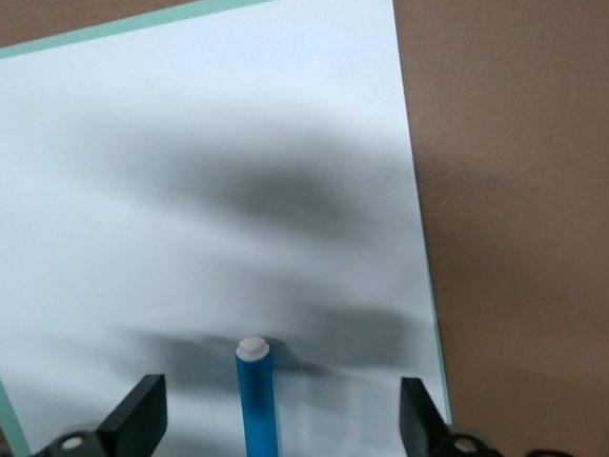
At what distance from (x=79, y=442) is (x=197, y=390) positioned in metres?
0.097

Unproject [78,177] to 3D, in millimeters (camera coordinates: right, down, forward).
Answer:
(-96, -22, 175)

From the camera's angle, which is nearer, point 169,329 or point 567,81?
point 567,81

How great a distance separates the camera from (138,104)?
16.9cm

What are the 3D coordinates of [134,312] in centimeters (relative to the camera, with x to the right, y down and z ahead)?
(-7.9, 3.9, 18.8)

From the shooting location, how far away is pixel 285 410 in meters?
0.198

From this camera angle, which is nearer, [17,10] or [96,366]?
[17,10]

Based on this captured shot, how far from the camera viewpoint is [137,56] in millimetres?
165

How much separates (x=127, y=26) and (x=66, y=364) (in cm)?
15.5

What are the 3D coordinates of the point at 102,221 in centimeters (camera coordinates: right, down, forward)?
(-8.8, -0.3, 17.9)

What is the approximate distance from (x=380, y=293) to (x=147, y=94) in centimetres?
13.0

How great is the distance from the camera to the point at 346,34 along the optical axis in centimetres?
16.1

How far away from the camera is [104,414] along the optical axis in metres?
0.201

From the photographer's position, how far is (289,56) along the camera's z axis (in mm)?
163

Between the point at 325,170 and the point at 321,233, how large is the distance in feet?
0.089

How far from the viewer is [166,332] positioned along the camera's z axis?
0.623 ft

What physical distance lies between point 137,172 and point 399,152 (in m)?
0.111

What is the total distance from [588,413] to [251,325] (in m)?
0.173

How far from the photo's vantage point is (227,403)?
0.198 metres

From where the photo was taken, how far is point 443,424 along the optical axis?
11.3cm
